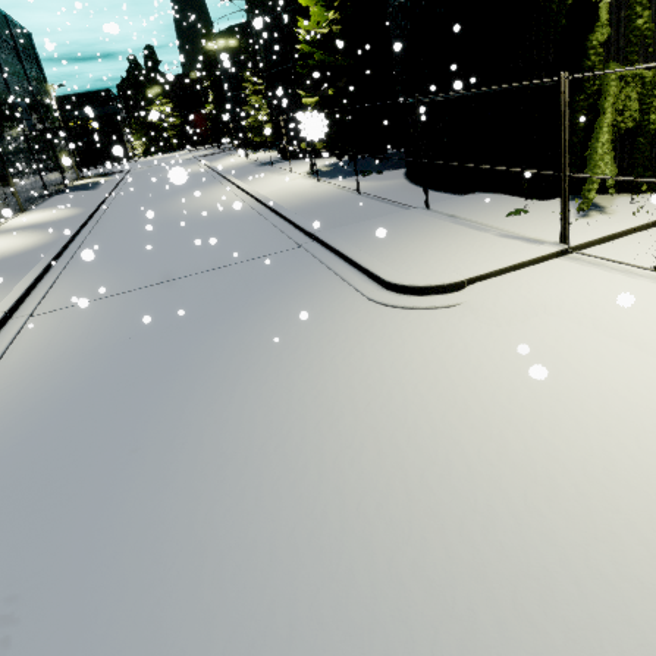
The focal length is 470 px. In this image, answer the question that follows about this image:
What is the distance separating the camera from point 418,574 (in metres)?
3.77

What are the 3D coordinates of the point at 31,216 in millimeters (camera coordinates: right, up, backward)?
(-17785, 6827, -27971)

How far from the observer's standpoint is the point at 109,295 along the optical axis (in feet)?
37.3

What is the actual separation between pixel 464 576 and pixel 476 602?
0.66ft

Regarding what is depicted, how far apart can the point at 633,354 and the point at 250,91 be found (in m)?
46.1

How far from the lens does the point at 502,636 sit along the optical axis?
130 inches

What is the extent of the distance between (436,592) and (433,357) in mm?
3228

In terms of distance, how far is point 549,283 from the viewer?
7.50 m

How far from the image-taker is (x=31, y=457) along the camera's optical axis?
238 inches

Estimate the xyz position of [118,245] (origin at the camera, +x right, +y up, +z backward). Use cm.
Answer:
(-737, 297, -1645)

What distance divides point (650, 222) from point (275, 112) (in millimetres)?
28287

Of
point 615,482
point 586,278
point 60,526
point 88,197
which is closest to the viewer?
point 615,482

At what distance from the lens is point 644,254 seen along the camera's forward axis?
25.9ft

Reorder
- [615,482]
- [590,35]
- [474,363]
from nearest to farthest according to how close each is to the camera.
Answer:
1. [615,482]
2. [474,363]
3. [590,35]

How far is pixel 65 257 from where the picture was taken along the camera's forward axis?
15.8 meters

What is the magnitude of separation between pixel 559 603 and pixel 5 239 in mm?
25405

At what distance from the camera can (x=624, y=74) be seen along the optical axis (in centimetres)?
958

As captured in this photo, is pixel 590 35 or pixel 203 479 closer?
pixel 203 479

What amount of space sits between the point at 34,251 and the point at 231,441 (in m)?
17.8

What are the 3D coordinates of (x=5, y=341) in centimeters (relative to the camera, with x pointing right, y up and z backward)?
(-642, -20, -960)

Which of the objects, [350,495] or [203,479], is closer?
[350,495]

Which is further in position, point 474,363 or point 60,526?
point 474,363

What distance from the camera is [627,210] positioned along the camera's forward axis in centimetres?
964
